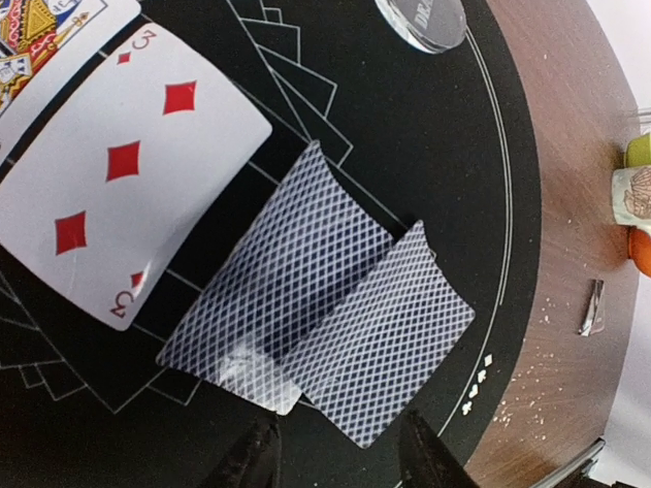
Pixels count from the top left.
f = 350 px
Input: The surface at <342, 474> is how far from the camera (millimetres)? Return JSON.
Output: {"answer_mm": 137}
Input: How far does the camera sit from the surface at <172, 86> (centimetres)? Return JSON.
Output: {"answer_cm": 9.5}
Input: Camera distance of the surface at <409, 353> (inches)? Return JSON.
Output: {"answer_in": 5.7}
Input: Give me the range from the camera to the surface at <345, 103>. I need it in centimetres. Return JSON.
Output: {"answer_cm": 13.2}
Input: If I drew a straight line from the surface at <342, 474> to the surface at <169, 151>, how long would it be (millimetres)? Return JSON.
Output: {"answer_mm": 152}
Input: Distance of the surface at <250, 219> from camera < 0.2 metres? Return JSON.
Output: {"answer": true}
